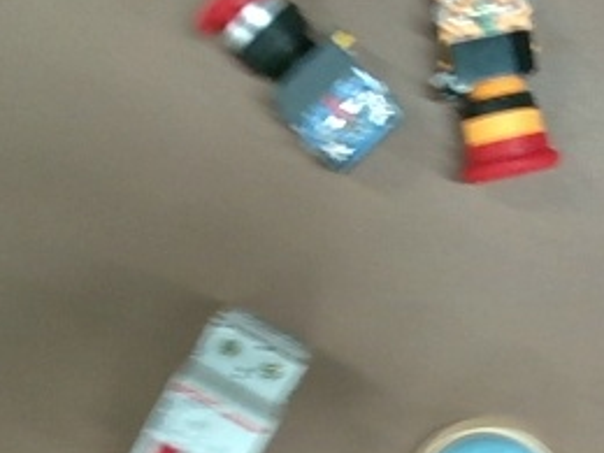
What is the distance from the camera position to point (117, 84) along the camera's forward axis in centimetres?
37.1

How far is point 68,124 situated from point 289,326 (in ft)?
0.387

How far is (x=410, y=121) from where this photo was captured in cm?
36.1

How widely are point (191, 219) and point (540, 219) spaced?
14.1cm

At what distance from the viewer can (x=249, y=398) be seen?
326mm

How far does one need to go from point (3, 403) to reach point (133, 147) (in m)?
0.120

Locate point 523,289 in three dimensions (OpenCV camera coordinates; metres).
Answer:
(0.092, 0.026, 0.363)

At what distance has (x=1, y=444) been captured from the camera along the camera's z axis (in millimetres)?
391

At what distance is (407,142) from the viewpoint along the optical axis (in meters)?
0.362

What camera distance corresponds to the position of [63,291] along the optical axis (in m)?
0.381

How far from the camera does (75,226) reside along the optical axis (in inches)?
14.87

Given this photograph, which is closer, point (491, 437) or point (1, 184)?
point (491, 437)

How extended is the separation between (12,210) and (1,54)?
6.1 centimetres

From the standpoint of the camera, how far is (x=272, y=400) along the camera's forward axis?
0.332m

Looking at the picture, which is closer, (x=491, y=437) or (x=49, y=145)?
(x=491, y=437)

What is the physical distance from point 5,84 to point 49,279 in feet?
0.257

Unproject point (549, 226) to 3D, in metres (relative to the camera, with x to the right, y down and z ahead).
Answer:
(0.101, 0.000, 0.360)

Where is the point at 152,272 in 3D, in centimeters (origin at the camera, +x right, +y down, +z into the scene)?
(-6.0, 1.9, 37.7)

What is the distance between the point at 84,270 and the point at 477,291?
0.524 feet

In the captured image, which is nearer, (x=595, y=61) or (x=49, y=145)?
(x=595, y=61)

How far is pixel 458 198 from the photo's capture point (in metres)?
0.362
